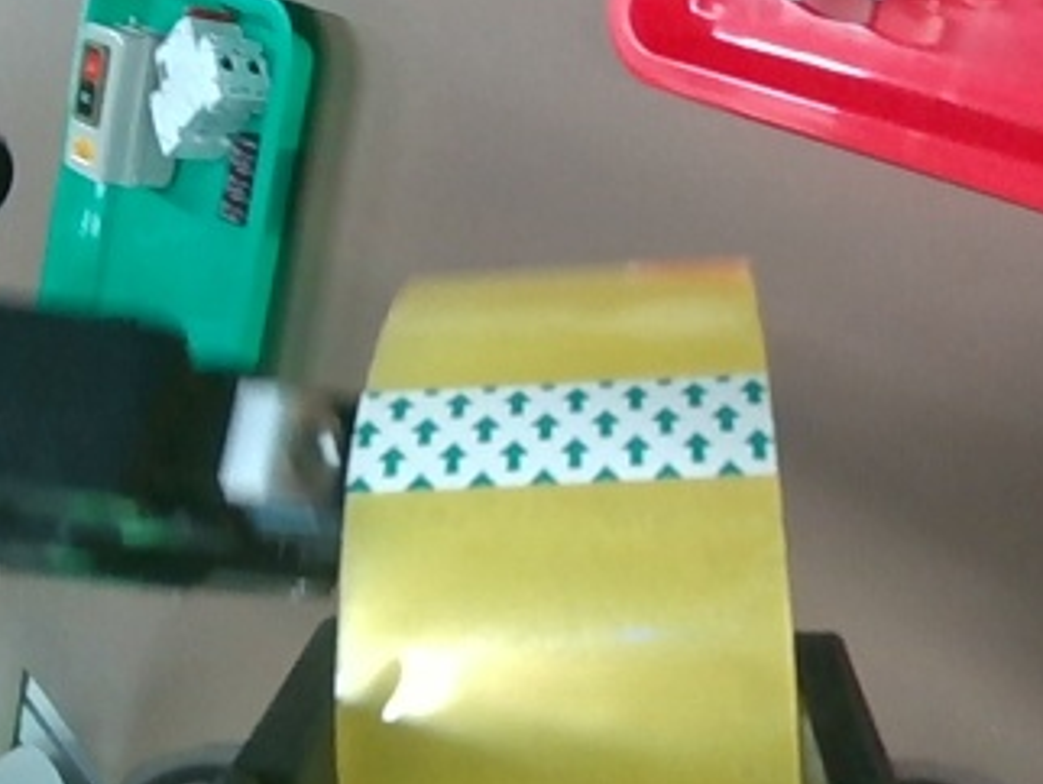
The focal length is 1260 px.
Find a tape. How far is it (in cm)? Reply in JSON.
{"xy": [571, 769], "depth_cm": 13.1}
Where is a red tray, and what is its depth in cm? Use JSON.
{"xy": [1031, 85], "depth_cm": 43.2}
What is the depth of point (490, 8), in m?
0.619
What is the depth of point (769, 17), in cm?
50.8
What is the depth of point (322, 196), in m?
0.707
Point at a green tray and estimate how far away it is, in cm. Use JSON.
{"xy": [160, 257], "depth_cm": 81.3}
